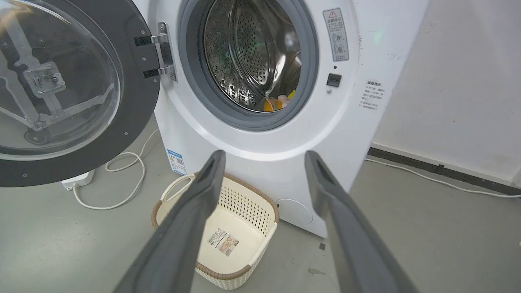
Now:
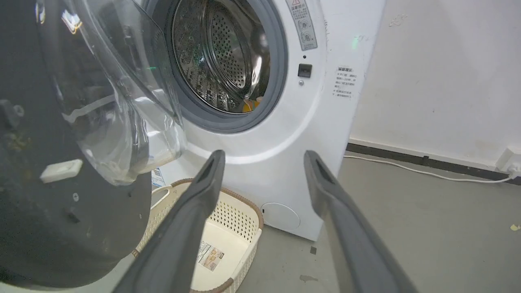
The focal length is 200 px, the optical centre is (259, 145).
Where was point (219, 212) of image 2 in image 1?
[236, 202]
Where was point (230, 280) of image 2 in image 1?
[248, 266]
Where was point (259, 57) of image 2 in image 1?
[283, 55]
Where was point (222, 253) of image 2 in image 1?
[237, 241]
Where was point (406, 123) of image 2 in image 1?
[425, 130]
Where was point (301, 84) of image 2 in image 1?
[329, 92]
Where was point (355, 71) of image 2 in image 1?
[384, 86]
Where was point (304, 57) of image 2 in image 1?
[335, 67]
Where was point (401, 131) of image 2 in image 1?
[419, 138]
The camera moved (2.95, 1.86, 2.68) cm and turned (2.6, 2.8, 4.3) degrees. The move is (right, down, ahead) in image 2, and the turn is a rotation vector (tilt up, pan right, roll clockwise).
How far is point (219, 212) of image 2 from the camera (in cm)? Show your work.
Match in image 1: (236, 202)
Lens distortion: small
With the camera's turn undone = (236, 202) rotated by (-2.6, -2.8, -4.3) degrees = (230, 214)
Disparity in x = 230 − 219 = 11 px
Pixels from centre = 230 − 259 = -29 px
Depth = (focal length × move right − pixels from centre × move ahead) / disparity = (200 × 2.95 − (-29) × 2.68) / 11 = (590 − (-77.72)) / 11 = 667.72 / 11 = 60.7 cm
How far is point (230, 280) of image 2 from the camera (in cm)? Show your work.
Match in image 1: (248, 266)
Lens distortion: small
With the camera's turn undone = (248, 266) rotated by (-2.6, -2.8, -4.3) degrees = (247, 280)
Disparity in x = 247 − 230 = 17 px
Pixels from centre = 247 − 259 = -12 px
Depth = (focal length × move right − pixels from centre × move ahead) / disparity = (200 × 2.95 − (-12) × 2.68) / 17 = (590 − (-32.16)) / 17 = 622.16 / 17 = 36.6 cm
